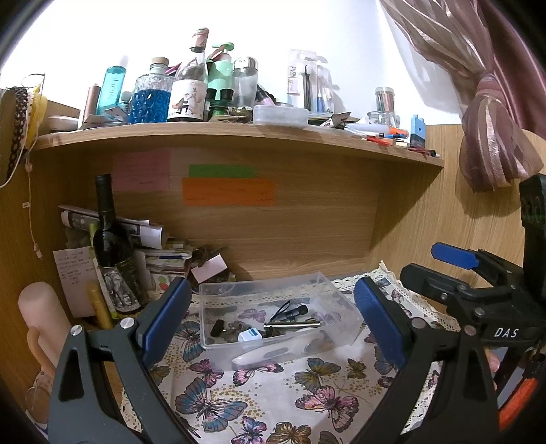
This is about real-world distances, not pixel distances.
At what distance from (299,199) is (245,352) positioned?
1.192 feet

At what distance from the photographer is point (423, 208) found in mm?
400

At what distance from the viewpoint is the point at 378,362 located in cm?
26.8

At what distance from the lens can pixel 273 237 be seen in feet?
1.686

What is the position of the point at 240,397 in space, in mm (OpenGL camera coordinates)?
(-45, -247, -212)

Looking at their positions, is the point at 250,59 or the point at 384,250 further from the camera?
the point at 384,250

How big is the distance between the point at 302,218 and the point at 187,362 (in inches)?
16.15

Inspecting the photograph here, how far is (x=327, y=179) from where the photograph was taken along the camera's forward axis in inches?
20.04

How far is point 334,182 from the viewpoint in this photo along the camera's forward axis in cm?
51.6

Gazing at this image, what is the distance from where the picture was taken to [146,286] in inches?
12.92

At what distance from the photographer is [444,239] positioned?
1.112 feet

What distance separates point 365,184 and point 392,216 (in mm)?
118

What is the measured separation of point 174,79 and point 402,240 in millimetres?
589

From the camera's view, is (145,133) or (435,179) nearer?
(145,133)

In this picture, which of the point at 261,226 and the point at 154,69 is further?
the point at 261,226

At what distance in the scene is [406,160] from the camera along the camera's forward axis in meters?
0.342

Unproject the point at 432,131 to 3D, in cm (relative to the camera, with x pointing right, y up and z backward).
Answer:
(36.5, 20.3, -34.4)
